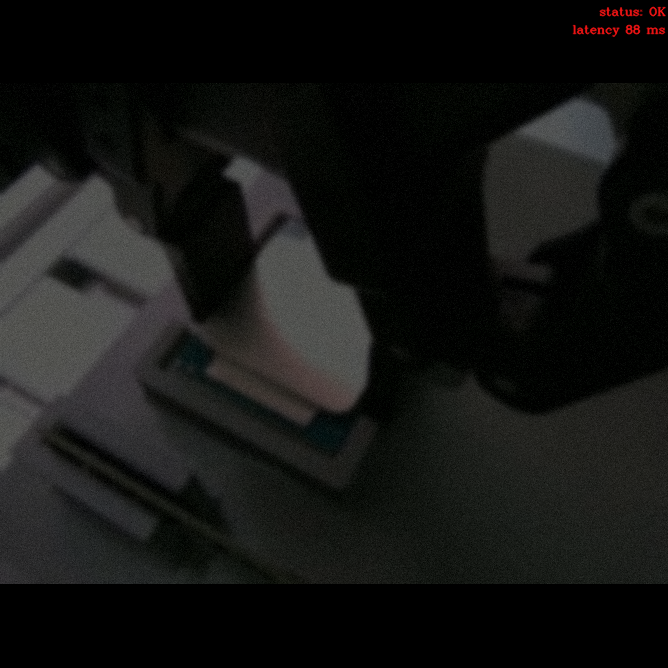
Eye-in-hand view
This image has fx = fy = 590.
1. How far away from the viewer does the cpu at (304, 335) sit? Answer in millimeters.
142
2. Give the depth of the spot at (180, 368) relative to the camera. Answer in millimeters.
142
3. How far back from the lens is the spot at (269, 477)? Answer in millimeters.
139
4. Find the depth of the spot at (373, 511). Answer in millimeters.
134
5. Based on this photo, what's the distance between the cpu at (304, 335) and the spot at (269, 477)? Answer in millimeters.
34
